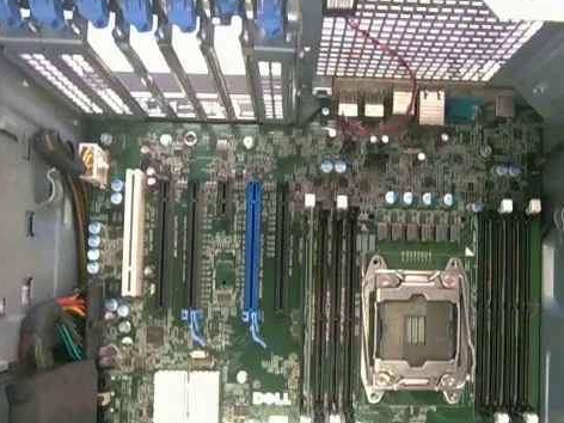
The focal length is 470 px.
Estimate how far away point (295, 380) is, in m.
0.335
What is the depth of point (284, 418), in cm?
33.4
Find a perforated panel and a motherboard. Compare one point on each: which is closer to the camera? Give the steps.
Perforated panel: at (446, 37), depth ≈ 25.3 cm
Motherboard: at (280, 378), depth ≈ 33.5 cm
Comparison: 25.3 < 33.5
Closer to the camera: perforated panel
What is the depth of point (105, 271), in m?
0.332
